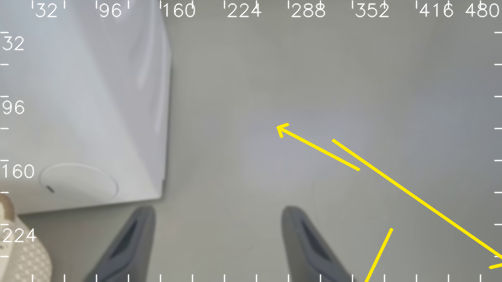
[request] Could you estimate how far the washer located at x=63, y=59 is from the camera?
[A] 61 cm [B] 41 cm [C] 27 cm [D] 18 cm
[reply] [C]
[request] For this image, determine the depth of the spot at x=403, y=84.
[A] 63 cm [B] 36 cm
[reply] [A]
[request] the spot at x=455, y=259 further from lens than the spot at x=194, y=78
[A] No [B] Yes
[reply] [A]
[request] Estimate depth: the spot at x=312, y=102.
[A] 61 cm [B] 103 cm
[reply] [A]
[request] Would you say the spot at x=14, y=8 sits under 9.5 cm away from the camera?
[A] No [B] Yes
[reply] [A]
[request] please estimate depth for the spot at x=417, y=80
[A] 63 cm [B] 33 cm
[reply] [A]
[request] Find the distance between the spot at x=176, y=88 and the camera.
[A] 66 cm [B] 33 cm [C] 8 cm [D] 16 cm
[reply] [A]
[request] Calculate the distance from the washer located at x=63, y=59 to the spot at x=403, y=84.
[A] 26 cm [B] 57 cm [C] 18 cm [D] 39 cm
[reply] [B]
